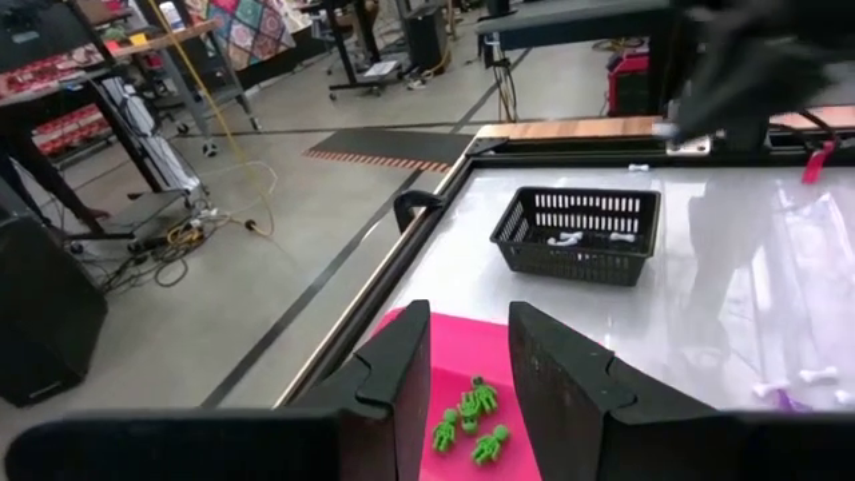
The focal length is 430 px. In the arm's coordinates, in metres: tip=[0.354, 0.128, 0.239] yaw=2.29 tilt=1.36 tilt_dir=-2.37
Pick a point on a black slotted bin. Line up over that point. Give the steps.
Black slotted bin: pixel (548, 211)
Spot straight below the gripper: below the image
Gap right in the image ≈ 0.088 m
Gap up in the image ≈ 0.378 m
Image right, in the arm's axes = (cos(yaw), sin(yaw)) = (cos(2.29), sin(2.29)) = (-0.659, 0.752)
Image up, in the arm's axes = (-sin(yaw), cos(yaw)) = (-0.752, -0.659)
Move = gap right × image right + gap up × image up = 0.088 × (-0.659, 0.752) + 0.378 × (-0.752, -0.659) = (-0.342, -0.183) m
Goal = tip + move = (0.354, 0.128) + (-0.342, -0.183) = (0.012, -0.055) m
Distance to move = √((-0.342)² + (-0.183)²) = 0.388 m
Lined up already (within 0.02 m)? 0.388 ≥ 0.02, so no
